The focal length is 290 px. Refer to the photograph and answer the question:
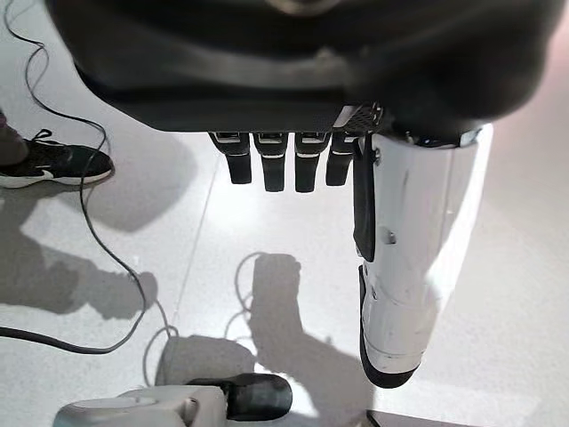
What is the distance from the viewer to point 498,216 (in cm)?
68.9

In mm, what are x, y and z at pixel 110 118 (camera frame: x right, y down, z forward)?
(-482, -241, 768)

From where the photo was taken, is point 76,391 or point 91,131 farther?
point 91,131

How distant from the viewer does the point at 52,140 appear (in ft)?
2.225

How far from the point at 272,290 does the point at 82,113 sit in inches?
27.33

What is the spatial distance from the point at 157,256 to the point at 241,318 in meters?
0.222

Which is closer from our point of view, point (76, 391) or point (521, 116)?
point (76, 391)

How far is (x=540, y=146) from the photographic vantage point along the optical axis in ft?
2.588

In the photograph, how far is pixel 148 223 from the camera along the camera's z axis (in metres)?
0.643

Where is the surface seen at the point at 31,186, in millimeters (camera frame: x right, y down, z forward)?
(-606, -54, 671)

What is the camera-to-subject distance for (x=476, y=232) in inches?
26.36

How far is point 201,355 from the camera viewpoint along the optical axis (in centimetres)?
53.3

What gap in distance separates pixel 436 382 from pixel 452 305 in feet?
0.490

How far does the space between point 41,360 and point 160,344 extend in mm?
210

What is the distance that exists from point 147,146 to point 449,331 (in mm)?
805

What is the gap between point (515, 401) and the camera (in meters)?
0.522

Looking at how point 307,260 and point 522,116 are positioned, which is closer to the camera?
point 307,260

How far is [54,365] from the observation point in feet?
1.695

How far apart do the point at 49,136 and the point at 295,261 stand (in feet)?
2.308

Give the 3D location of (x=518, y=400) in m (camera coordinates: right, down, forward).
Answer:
(0.413, 0.348, 0.523)

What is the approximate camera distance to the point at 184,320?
55.8 cm
